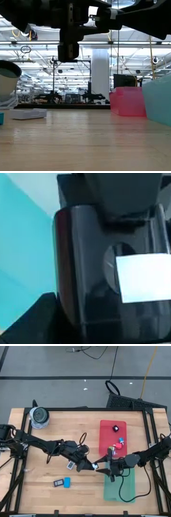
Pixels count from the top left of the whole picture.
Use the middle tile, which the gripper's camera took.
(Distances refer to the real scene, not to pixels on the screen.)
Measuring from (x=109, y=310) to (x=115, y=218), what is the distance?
0.074 feet

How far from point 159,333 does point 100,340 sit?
0.015 m

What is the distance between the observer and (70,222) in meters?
0.087

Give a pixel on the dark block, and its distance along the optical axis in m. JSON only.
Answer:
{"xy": [116, 289], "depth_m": 0.085}

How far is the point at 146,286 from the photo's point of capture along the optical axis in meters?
0.086

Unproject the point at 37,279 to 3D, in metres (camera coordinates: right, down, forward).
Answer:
(-0.049, 0.021, 0.349)

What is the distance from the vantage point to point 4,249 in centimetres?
32.6

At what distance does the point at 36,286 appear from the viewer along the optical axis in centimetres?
34.5

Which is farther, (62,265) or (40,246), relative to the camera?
(40,246)

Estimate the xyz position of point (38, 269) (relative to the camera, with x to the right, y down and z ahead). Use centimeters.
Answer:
(-4.9, 1.1, 35.6)

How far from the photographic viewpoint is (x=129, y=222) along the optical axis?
0.086m

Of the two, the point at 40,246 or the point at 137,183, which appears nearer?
the point at 137,183

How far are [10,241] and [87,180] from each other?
0.853 feet

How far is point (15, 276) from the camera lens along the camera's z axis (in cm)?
32.4

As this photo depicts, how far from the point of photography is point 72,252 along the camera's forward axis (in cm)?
8.6

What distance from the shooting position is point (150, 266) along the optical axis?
8.7 cm
